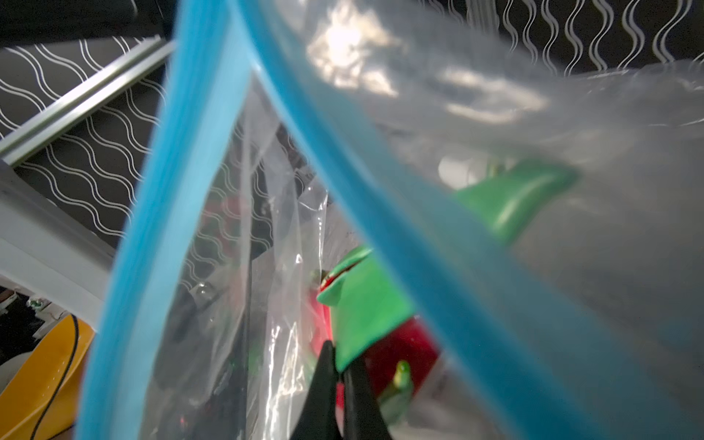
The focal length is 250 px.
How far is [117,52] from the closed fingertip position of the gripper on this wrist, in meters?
0.563

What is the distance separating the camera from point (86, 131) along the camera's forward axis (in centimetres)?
42.3

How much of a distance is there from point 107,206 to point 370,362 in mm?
593

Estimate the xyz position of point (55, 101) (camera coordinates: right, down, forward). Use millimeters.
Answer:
(-466, -174, 399)

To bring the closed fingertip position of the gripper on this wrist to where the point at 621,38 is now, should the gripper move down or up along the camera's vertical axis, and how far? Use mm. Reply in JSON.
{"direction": "up", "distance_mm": 314}

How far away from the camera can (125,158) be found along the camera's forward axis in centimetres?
45.6

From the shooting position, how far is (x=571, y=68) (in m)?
0.474

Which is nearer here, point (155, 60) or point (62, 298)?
point (62, 298)

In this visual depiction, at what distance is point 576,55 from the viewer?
45.6cm

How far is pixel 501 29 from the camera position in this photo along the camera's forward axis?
557 millimetres

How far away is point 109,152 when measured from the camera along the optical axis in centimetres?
44.4

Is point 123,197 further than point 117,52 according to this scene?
Yes

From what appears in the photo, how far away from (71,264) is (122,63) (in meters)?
0.338

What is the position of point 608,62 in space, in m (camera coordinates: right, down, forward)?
(0.457, -0.245, 0.422)

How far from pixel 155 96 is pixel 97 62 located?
82 mm

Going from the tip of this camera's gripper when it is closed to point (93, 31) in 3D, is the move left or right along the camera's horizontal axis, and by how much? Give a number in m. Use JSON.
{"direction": "left", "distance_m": 0.214}

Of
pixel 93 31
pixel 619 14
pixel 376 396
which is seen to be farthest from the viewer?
pixel 619 14

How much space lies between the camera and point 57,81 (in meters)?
0.393

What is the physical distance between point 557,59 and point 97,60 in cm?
83.1

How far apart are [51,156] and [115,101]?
141 mm

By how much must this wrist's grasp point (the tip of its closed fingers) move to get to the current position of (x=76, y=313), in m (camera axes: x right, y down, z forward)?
(-0.250, 0.035, 0.136)

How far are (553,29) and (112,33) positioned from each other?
0.679 metres

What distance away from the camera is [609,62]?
1.380 ft

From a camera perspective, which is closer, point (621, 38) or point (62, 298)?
point (62, 298)

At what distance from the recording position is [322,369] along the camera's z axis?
7.7 cm

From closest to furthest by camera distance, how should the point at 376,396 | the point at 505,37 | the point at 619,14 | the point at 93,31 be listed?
the point at 376,396, the point at 93,31, the point at 619,14, the point at 505,37

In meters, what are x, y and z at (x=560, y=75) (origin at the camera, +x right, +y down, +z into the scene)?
(0.440, -0.263, 0.495)
